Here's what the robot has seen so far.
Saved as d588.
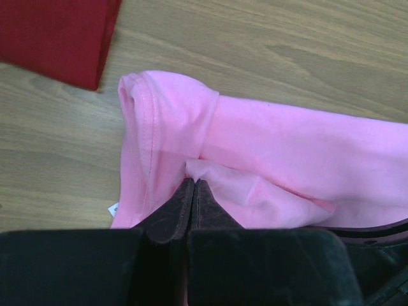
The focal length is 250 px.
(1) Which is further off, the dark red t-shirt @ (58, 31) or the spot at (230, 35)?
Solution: The spot at (230, 35).
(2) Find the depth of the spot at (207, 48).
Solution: Around 22.2 centimeters.
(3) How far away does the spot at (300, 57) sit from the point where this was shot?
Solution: Around 23.9 centimeters.
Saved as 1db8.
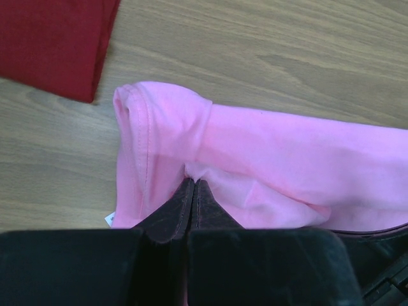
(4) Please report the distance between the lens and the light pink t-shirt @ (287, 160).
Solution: Around 23.4 centimeters.
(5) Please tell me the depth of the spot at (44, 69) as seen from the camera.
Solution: Around 18.3 centimeters.
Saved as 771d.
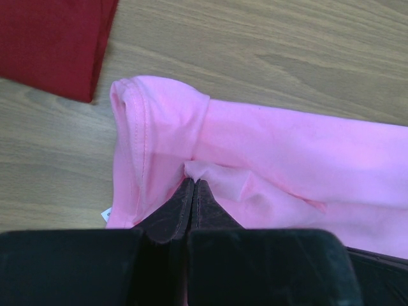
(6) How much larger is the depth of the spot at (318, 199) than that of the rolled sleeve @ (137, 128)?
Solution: Around 6.1 centimeters.
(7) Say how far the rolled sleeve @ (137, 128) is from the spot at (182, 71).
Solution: Around 7.7 centimeters.
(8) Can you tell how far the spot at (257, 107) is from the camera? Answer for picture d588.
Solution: Around 22.3 centimeters.
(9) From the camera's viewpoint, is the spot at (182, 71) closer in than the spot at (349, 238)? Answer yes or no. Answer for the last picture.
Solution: Yes.
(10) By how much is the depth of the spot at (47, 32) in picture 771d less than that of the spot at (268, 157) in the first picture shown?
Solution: 4.8 centimeters.
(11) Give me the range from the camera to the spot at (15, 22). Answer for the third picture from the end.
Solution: Around 16.9 centimeters.
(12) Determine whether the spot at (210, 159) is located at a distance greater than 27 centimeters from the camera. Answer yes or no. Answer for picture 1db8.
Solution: No.
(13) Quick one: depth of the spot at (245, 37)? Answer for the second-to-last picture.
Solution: Around 23.4 centimeters.
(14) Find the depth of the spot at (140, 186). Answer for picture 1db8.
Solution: Around 19.7 centimeters.
